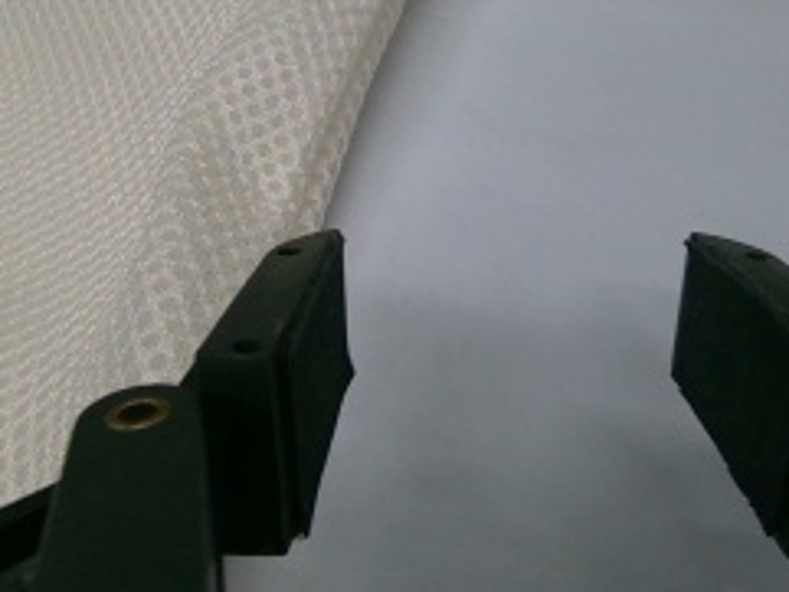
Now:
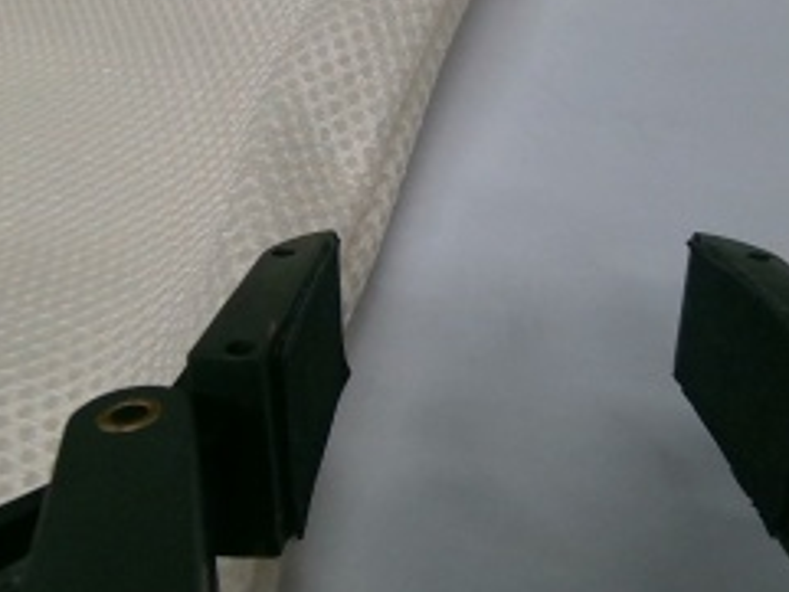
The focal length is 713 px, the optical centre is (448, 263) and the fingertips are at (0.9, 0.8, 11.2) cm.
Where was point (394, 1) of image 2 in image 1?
[320, 22]
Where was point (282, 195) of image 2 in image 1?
[201, 222]
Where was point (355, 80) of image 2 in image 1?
[278, 102]
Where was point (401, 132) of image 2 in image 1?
[326, 156]
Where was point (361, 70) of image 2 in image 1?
[285, 92]
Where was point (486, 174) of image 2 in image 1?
[416, 199]
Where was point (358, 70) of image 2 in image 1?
[282, 92]
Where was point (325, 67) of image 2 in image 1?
[248, 88]
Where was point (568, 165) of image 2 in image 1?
[502, 187]
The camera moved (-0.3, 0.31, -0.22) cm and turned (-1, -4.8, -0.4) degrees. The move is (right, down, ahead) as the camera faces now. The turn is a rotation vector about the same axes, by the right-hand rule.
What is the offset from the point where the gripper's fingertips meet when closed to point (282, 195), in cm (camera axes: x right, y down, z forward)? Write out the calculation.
In image 1: (201, 222)
Lens distortion: small
Corrected for the turn = (201, 222) rotated by (1, 4.8, 0.4) degrees = (266, 209)
Disparity in x = 266 - 282 = -16 px
Pixels from centre = 266 - 448 = -182 px
Depth = (focal length × move right - pixels from centre × move ahead) / disparity = (713 × (-0.3) - (-182) × (-0.22)) / (-16) = (-213.9 - 40.04) / (-16) = -253.94 / (-16) = 15.9 cm
Right of the camera = (x - centre x) × depth / focal length = (282 - 448) × 15.9 / 713 = -3.7 cm
Down from the camera = (y - centre y) × depth / focal length = (195 - 263) × 15.9 / 713 = -1.5 cm
Offset = (right, down, depth) - fingertips = (-3.7, -1.5, 15.9) - (0.9, 0.8, 11.2) = (-4.6, -2.3, 4.7) cm
Between the fingers? no
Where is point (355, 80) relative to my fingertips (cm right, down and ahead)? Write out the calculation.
In image 1: (278, 102)
Lens distortion: small
Corrected for the turn = (278, 102) rotated by (1, 4.8, 0.4) degrees = (341, 91)
Disparity in x = 341 - 355 = -14 px
Pixels from centre = 341 - 448 = -107 px
Depth = (focal length × move right - pixels from centre × move ahead) / disparity = (713 × (-0.3) - (-107) × (-0.22)) / (-14) = (-213.9 - 23.54) / (-14) = -237.44 / (-14) = 17.0 cm
Right of the camera = (x - centre x) × depth / focal length = (355 - 448) × 17.0 / 713 = -2.2 cm
Down from the camera = (y - centre y) × depth / focal length = (80 - 263) × 17.0 / 713 = -4.4 cm
Offset = (right, down, depth) - fingertips = (-2.2, -4.4, 17.0) - (0.9, 0.8, 11.2) = (-3.1, -5.2, 5.8) cm
Between the fingers? no
